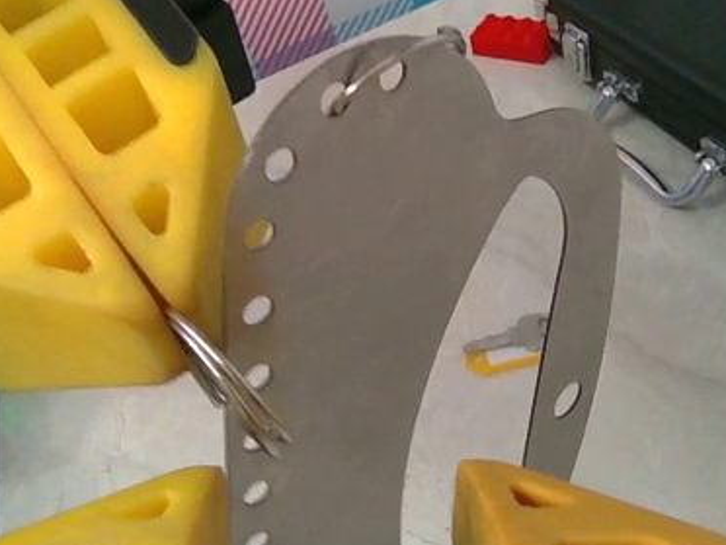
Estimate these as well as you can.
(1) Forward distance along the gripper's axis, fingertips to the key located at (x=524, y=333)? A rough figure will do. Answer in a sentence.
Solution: To be level with the key located at (x=524, y=333), the gripper must still advance 29 cm.
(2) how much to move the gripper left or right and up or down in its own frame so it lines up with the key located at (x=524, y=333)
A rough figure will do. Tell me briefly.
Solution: Go 11 cm right and 18 cm down.
